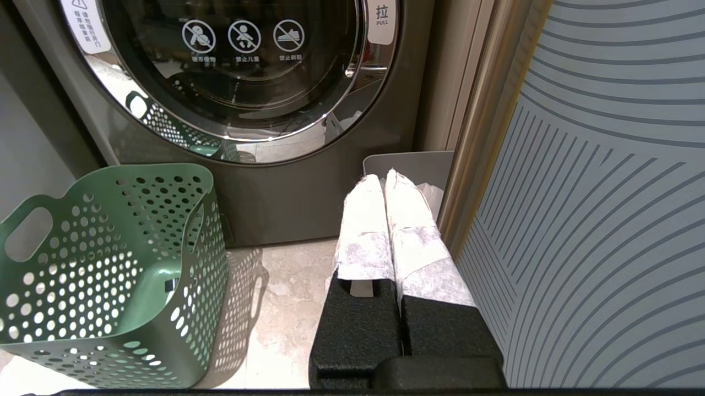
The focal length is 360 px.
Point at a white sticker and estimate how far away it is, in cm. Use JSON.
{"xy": [89, 29], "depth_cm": 55.1}
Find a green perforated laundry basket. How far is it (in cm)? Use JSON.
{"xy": [111, 301], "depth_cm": 76.8}
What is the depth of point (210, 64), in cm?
62.1
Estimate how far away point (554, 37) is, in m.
0.257
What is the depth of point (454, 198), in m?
0.369
